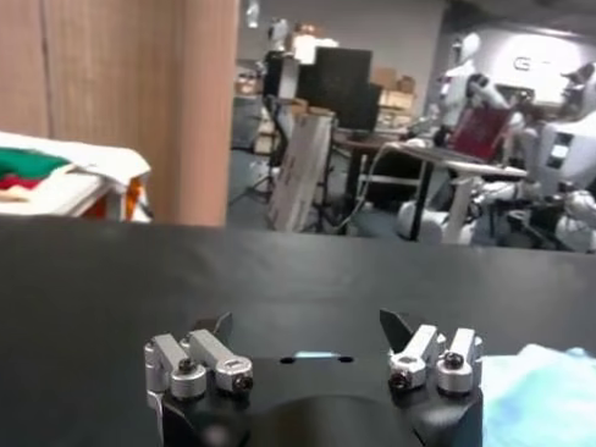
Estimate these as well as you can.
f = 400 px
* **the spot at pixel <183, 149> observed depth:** 1779 mm
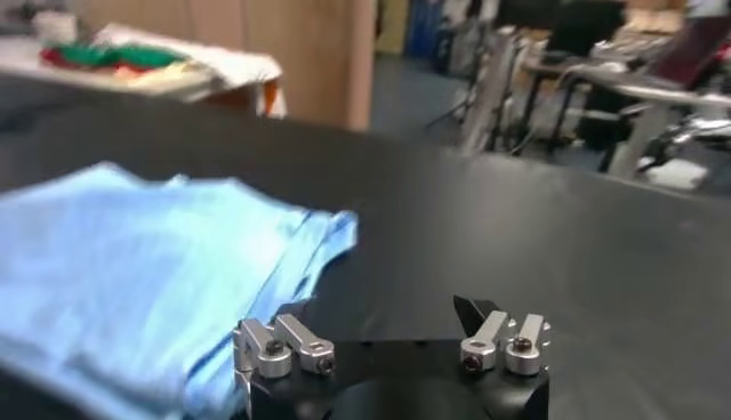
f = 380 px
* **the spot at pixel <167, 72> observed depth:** 812 mm
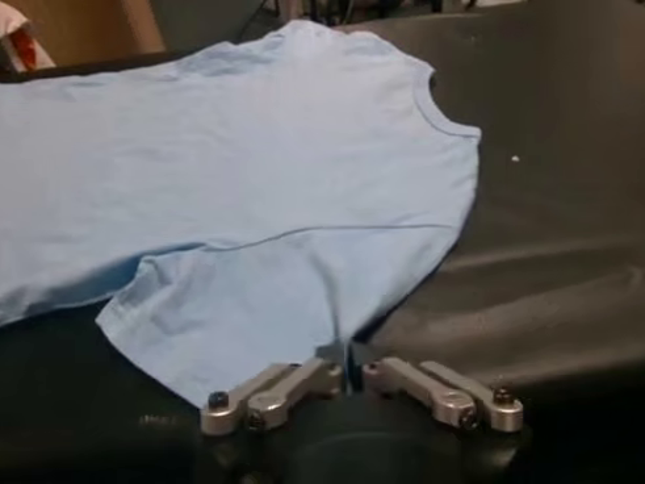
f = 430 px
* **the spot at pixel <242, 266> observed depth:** 278 mm
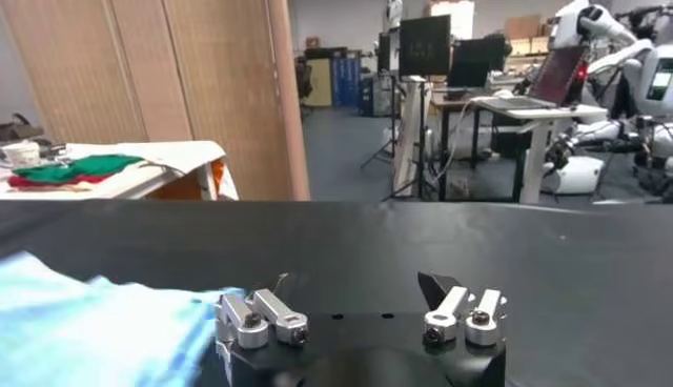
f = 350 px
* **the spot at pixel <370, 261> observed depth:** 461 mm
